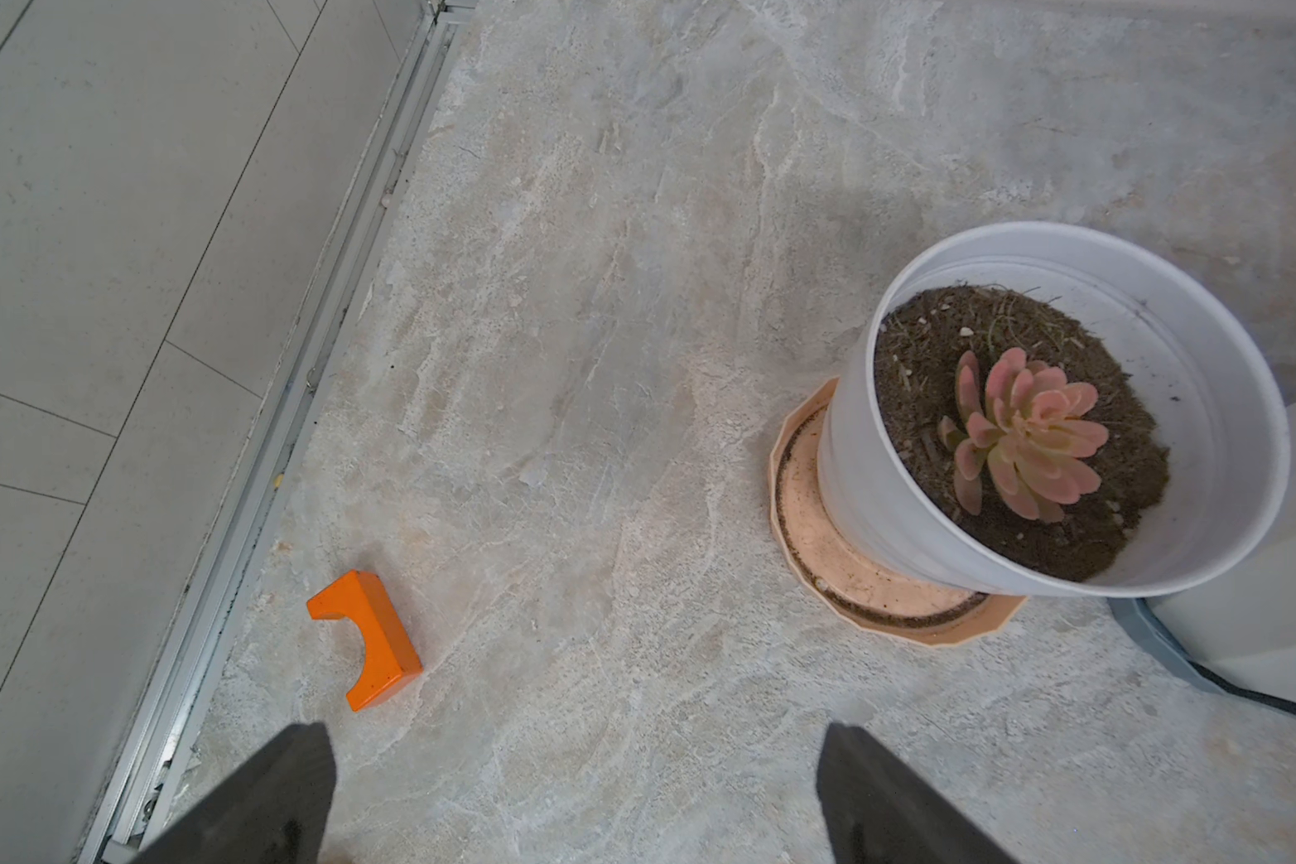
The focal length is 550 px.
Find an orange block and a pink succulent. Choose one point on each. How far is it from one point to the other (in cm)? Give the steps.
Orange block: at (352, 600), depth ≈ 28.4 cm
Pink succulent: at (1031, 437), depth ≈ 20.7 cm
Gap in the image plane ≈ 29.5 cm
Depth gap = 28.4 - 20.7 = 7.7 cm
Total distance = √(gap in the image plane² + depth gap²) = √(29.5² + 7.7²) = 30.5 cm
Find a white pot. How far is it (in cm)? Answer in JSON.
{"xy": [1180, 345], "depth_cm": 20.6}
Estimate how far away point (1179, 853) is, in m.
0.248
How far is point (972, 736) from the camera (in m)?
0.268
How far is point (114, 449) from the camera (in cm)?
30.7
